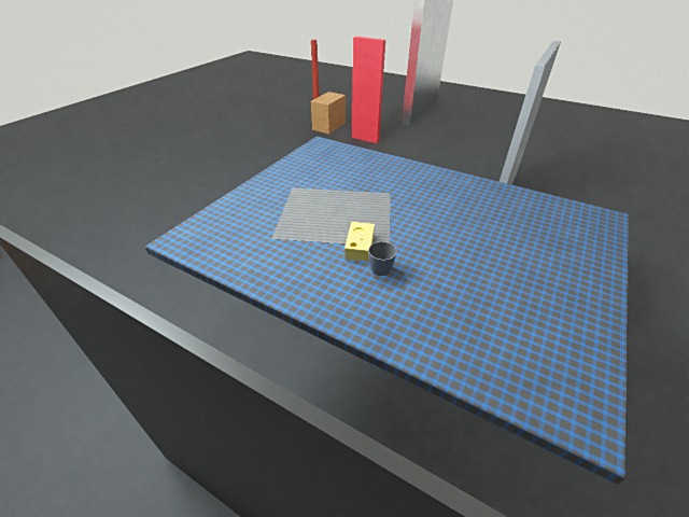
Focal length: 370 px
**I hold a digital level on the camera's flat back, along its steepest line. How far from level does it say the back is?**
49°

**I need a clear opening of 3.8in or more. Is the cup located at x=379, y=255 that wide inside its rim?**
No

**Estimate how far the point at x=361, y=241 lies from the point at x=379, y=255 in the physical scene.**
2.3in

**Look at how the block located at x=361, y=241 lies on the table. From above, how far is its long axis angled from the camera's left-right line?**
81°

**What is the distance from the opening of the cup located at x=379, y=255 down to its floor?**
2.0in

